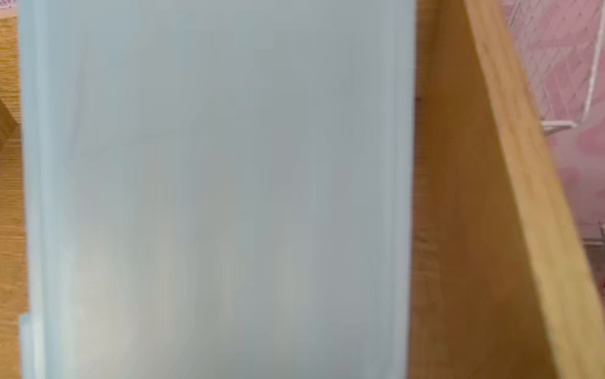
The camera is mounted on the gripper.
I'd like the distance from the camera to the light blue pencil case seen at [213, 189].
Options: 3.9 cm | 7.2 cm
7.2 cm
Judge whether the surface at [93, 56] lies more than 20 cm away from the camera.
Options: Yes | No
No
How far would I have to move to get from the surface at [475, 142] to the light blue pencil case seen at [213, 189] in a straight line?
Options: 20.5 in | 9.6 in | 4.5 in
4.5 in
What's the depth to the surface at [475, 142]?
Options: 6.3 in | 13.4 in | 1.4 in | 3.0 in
6.3 in
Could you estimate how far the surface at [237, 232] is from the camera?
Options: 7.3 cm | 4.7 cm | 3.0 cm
7.3 cm
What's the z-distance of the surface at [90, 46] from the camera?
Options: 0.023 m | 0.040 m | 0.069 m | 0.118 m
0.069 m
